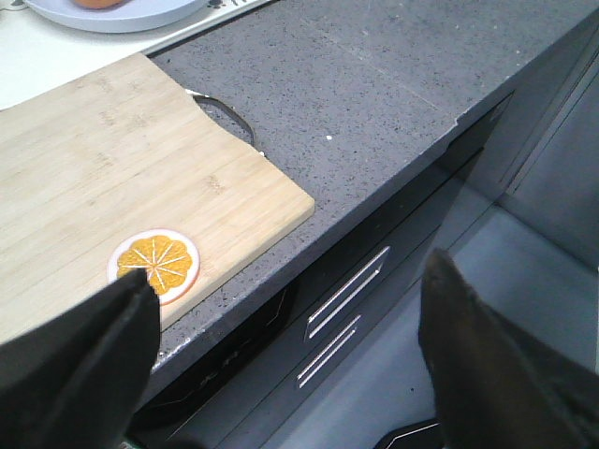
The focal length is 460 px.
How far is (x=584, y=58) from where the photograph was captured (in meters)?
0.927

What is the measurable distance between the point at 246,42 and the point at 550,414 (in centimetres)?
47.0

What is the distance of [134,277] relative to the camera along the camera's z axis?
0.101m

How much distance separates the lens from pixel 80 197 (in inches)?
13.54

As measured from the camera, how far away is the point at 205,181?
358 mm

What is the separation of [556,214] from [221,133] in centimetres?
121.1

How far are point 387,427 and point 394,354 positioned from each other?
0.167 meters

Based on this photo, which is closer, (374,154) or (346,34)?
(374,154)

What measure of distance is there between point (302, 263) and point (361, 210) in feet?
0.218

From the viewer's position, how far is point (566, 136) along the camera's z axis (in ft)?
3.629

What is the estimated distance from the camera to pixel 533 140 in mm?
1103

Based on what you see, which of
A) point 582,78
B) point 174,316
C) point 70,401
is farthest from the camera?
point 582,78

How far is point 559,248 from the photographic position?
140.2 centimetres

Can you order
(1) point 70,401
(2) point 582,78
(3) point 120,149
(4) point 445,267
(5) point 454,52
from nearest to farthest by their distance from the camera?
1. (1) point 70,401
2. (4) point 445,267
3. (3) point 120,149
4. (5) point 454,52
5. (2) point 582,78

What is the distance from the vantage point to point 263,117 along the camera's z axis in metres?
0.417

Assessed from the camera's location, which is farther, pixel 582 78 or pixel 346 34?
pixel 582 78

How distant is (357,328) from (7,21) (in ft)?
2.389

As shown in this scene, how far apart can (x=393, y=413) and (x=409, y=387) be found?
74 millimetres

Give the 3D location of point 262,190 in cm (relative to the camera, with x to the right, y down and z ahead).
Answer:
(-2.9, -1.0, 35.2)

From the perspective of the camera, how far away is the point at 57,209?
337mm

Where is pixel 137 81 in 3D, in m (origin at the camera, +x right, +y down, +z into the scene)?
(-0.150, -0.112, 0.423)

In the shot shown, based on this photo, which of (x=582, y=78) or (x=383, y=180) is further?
(x=582, y=78)

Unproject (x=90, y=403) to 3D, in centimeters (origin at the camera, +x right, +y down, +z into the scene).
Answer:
(-3.6, 3.4, 8.0)
